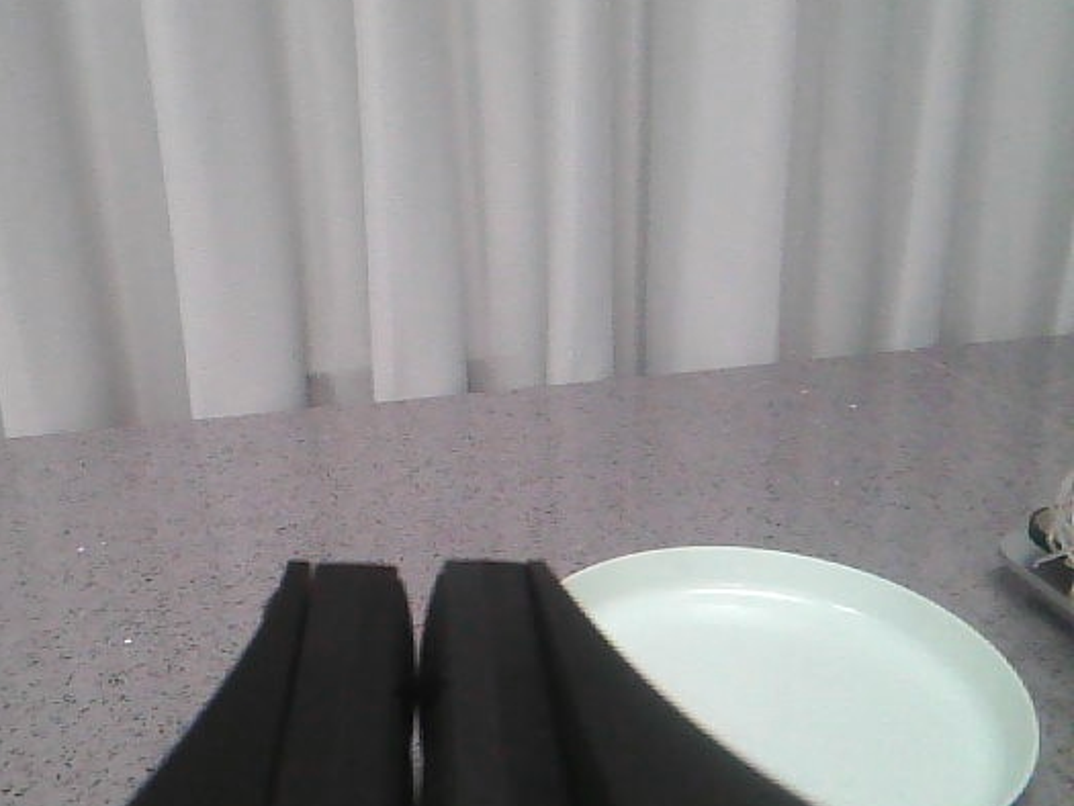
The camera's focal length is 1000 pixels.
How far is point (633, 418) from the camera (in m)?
0.677
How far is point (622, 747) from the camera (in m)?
0.076
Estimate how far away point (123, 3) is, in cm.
65.7
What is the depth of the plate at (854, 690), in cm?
38.7
